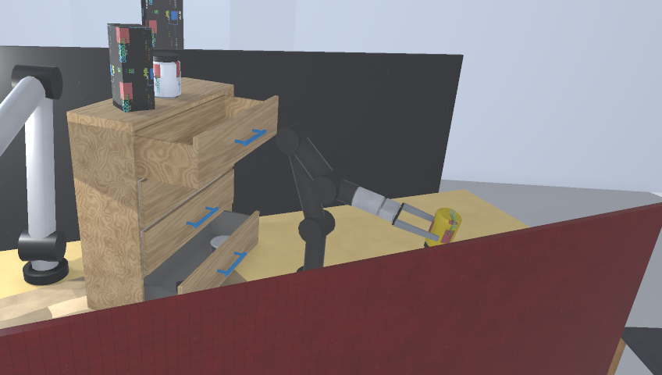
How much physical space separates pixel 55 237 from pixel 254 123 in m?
0.628

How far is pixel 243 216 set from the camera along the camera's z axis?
1702mm

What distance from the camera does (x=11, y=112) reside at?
121.1cm

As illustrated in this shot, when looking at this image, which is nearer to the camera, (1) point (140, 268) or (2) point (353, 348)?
(2) point (353, 348)

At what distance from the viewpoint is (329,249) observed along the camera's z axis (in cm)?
175.6

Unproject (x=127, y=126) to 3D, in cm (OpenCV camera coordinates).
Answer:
(-44.2, -13.3, 112.4)

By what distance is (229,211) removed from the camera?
172.0 cm

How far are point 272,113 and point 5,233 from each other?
1013mm

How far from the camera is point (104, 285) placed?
130.9 cm

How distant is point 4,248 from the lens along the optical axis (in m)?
1.742

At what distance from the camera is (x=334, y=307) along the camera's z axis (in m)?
1.102

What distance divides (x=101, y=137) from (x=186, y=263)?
0.547 meters

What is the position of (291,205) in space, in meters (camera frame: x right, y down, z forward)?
(-0.169, 0.078, 2.209)

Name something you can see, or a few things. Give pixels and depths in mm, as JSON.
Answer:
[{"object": "box", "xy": [131, 66], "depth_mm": 1169}, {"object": "jar", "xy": [443, 226], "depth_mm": 1257}]

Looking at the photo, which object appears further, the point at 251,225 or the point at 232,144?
the point at 251,225

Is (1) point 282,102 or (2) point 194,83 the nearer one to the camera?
(2) point 194,83

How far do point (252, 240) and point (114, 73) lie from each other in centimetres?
69.6

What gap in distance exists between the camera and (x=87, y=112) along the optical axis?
3.821ft
